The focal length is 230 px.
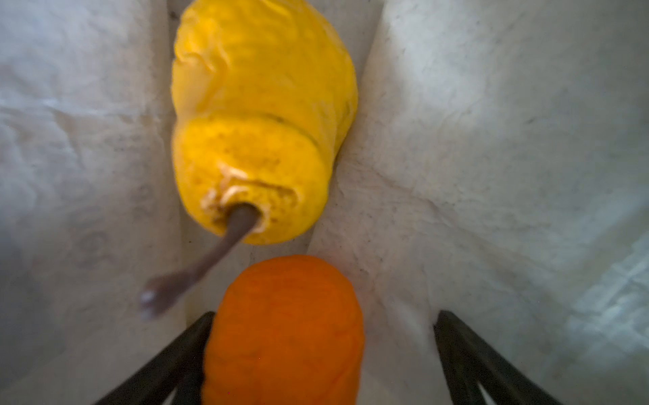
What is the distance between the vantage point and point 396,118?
85 millimetres

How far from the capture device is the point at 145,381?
0.197 ft

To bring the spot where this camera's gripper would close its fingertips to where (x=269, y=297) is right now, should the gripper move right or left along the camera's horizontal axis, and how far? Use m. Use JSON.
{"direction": "left", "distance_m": 0.019}

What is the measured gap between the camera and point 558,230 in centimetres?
6.9

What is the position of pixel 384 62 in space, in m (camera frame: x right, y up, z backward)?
(0.021, 0.046, -0.084)

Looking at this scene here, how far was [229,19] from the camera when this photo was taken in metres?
0.055

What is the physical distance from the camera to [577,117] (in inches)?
2.49

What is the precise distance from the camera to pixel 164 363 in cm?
6.6

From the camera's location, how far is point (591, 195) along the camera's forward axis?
0.211 ft

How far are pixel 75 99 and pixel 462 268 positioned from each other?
13.9 cm

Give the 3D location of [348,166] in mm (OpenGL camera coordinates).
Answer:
(9, 11, -98)

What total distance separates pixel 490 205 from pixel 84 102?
13.5 cm

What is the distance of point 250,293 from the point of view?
8.1 centimetres

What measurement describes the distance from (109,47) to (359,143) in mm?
88

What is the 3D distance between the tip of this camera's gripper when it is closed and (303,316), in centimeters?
2.3

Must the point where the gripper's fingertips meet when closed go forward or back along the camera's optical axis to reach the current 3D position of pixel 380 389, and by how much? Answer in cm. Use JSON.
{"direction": "forward", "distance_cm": 2.3}

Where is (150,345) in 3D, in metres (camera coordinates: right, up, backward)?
(-0.098, -0.078, -0.126)

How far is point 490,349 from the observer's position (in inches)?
2.82

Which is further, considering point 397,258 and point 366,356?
point 366,356

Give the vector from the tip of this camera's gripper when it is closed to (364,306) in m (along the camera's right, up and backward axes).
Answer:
(0.019, 0.001, -0.013)

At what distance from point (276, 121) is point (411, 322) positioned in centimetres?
9.6

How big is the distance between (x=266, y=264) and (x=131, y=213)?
0.059 meters

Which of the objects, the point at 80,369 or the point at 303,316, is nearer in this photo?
the point at 303,316

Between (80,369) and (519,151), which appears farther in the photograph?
(80,369)
